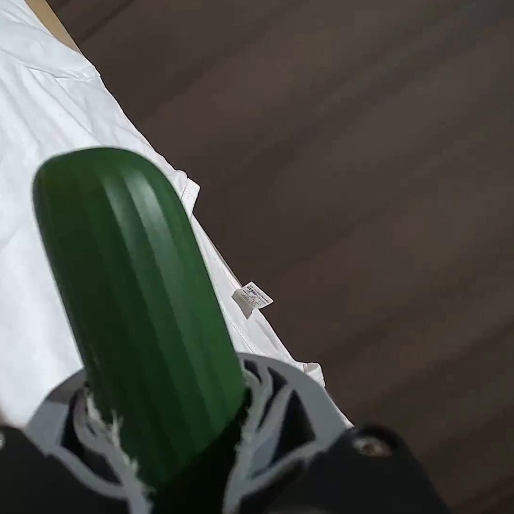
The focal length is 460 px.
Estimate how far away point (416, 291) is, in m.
0.987
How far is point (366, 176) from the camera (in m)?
0.974
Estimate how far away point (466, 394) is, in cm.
99.3
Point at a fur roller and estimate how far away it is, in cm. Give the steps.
Location: (141, 312)
Edge pixels: (87, 379), (227, 332)
Apparent size = sqrt((227 - 87)^2 + (379 - 332)^2) = 148 px
True size: about 3.0 cm
Distance = focal length * true size / apparent size = 460 * 3.0 / 148 = 9.3 cm
